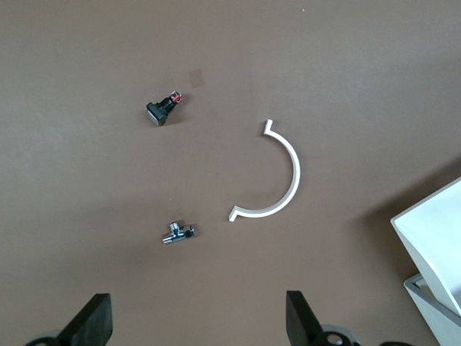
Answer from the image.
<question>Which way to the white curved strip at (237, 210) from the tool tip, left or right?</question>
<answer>Easy: right.</answer>
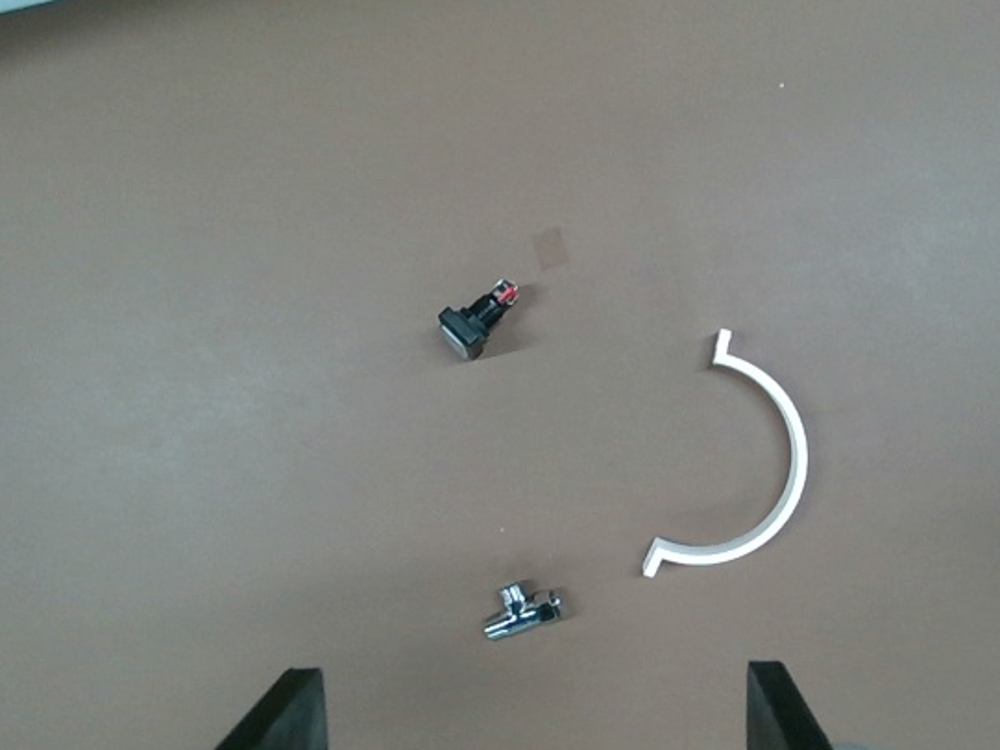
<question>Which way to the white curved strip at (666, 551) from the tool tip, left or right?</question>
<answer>Easy: right.</answer>
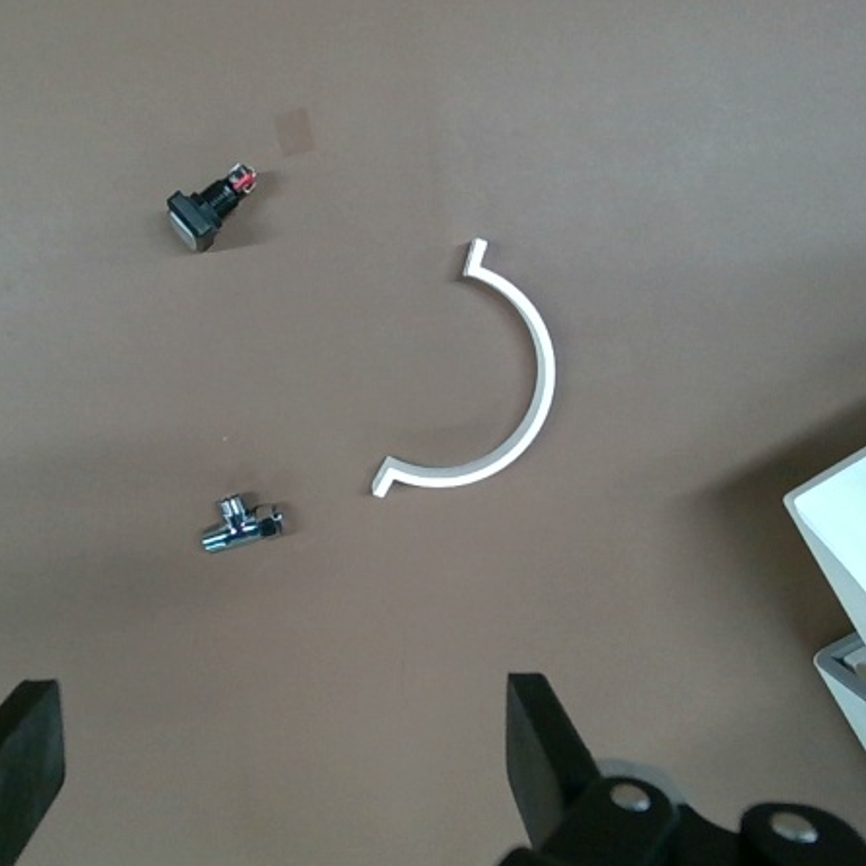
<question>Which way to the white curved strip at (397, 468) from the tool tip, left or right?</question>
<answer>Easy: right.</answer>
